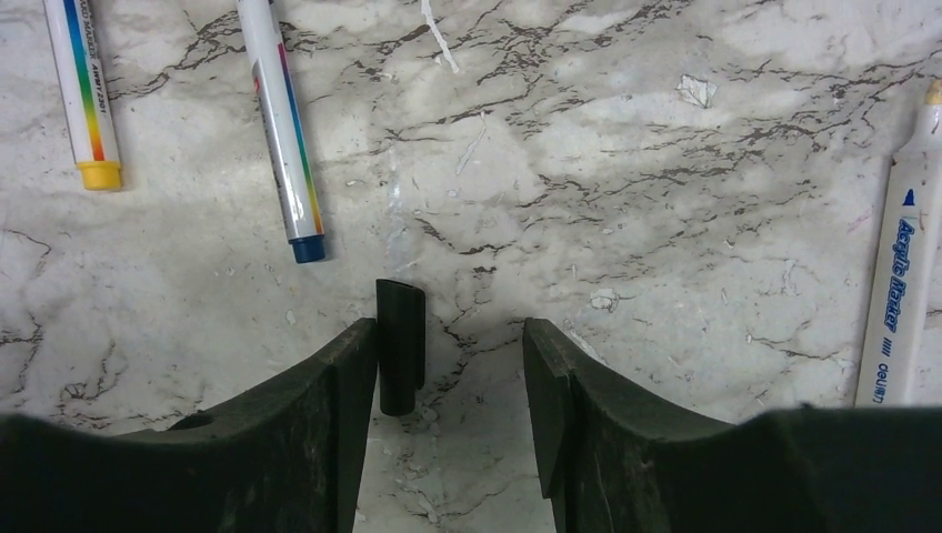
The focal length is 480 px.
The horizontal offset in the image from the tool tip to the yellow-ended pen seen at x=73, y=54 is 106 mm left.
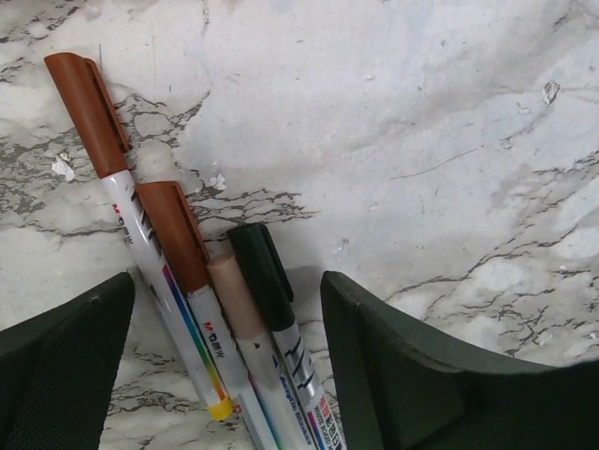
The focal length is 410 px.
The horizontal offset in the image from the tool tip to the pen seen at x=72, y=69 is 49 mm left.
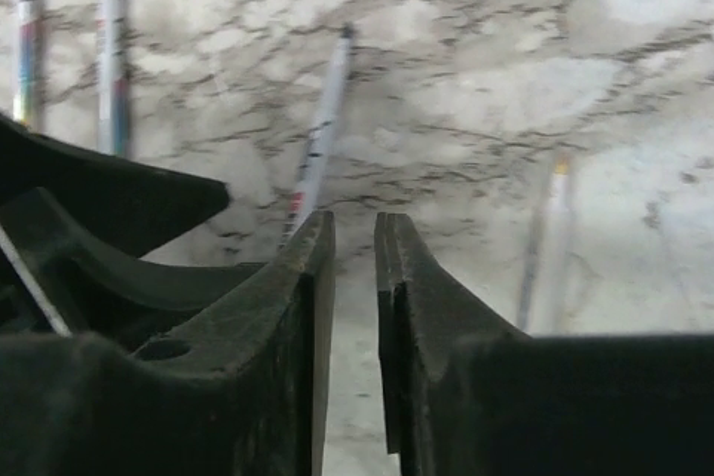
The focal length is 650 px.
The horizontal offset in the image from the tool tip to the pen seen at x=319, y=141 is 19 mm left.
